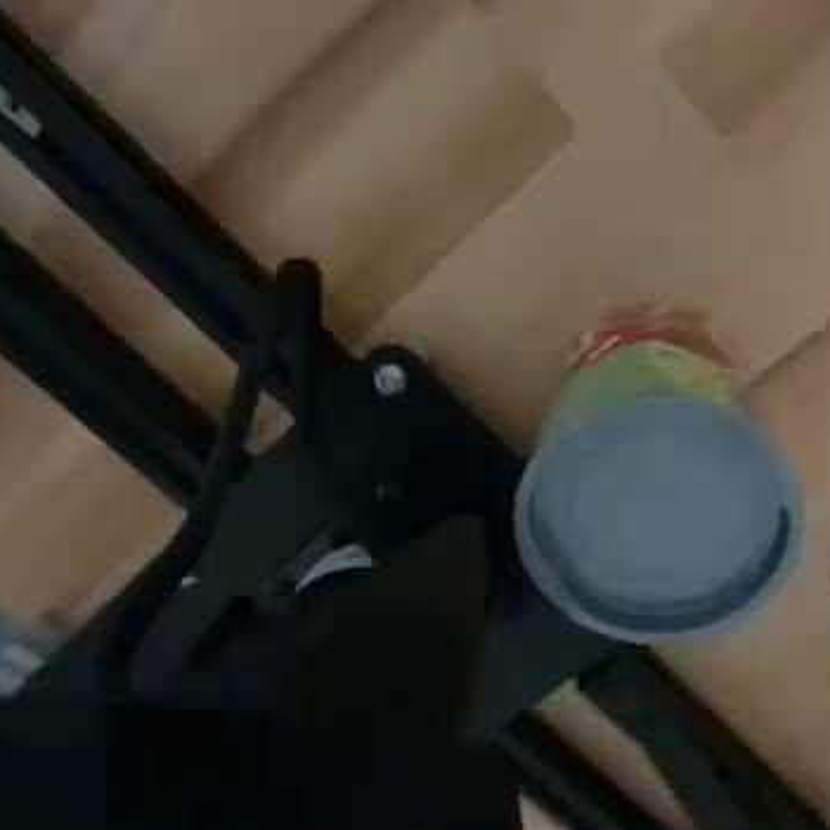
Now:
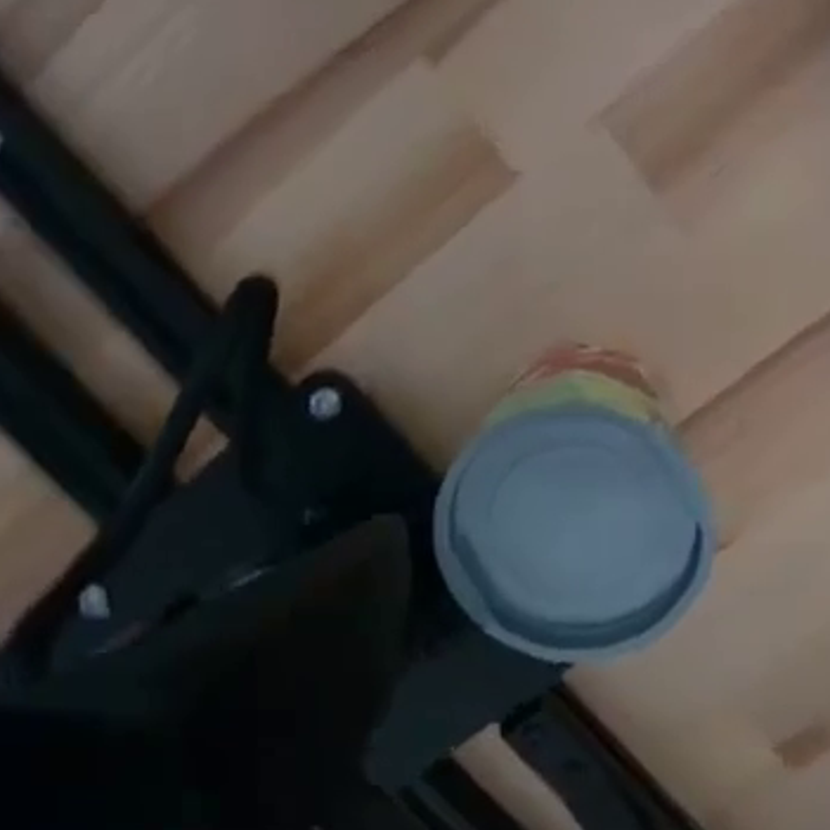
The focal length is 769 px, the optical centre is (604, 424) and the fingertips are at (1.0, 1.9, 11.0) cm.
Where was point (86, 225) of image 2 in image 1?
[132, 206]
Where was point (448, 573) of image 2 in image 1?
[528, 561]
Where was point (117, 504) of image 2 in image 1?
[195, 490]
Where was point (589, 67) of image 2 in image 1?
[649, 2]
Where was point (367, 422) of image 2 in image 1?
[434, 394]
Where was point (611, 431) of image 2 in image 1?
[687, 416]
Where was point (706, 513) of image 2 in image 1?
[790, 489]
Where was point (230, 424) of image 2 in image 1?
[293, 405]
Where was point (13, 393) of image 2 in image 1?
[80, 380]
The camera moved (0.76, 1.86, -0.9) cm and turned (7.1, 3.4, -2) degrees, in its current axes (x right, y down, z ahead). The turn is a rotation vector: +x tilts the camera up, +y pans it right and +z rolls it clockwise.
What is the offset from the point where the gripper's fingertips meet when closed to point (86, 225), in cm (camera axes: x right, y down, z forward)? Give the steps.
In image 1: (132, 206)
Lens distortion: small
With the camera's turn undone = (132, 206) rotated by (-7.1, -3.4, 2) degrees = (88, 283)
Parallax in y = 283 − 225 = 58 px
Pixels from centre = 283 − 424 = -141 px
Depth = (focal length × move down − pixels from centre × move ahead) / parallax = (769 × 1.86 − (-141) × (-0.9)) / 58 = (1430.34 − 126.9) / 58 = 1303.44 / 58 = 22.5 cm
Right of the camera ≈ -15.4 cm
Down from the camera ≈ -5.9 cm
Offset = (right, down, depth) − fingertips = (-15.4, -5.9, 22.5) − (1.0, 1.9, 11.0) = (-16.4, -7.8, 11.5) cm
Between the fingers? no
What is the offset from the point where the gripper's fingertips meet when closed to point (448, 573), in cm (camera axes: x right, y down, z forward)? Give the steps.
In image 1: (528, 561)
Lens distortion: small
With the camera's turn undone = (528, 561) rotated by (-7.1, -3.4, 2) degrees = (472, 660)
Parallax in y = 660 − 573 = 87 px
Pixels from centre = 660 − 424 = 236 px
Depth = (focal length × move down − pixels from centre × move ahead) / parallax = (769 × 1.86 − 236 × (-0.9)) / 87 = (1430.34 − (-212.4)) / 87 = 1642.74 / 87 = 18.9 cm
Right of the camera = (x − centre x) × depth / focal length = (448 − 604) × 18.9 / 769 = -3.8 cm
Down from the camera = (y − centre y) × depth / focal length = (573 − 424) × 18.9 / 769 = 3.7 cm
Offset = (right, down, depth) − fingertips = (-3.8, 3.7, 18.9) − (1.0, 1.9, 11.0) = (-4.8, 1.8, 7.9) cm
Between the fingers? no
